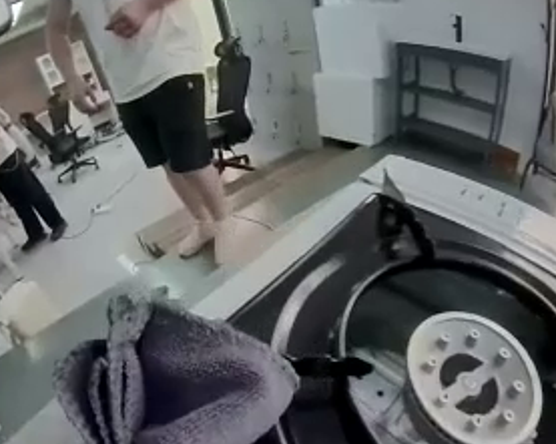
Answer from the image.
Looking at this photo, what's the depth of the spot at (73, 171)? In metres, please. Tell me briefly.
3.58 m.
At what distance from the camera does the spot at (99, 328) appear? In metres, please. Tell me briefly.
The spot at (99, 328) sits about 1.04 m away.
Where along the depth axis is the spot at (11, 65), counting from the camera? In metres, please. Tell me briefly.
Estimated at 4.01 m.
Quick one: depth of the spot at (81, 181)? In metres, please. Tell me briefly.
3.37 m or so.
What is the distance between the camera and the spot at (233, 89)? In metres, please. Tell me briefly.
The spot at (233, 89) sits about 2.47 m away.
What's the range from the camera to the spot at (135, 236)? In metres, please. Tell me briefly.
Depth: 2.20 m.
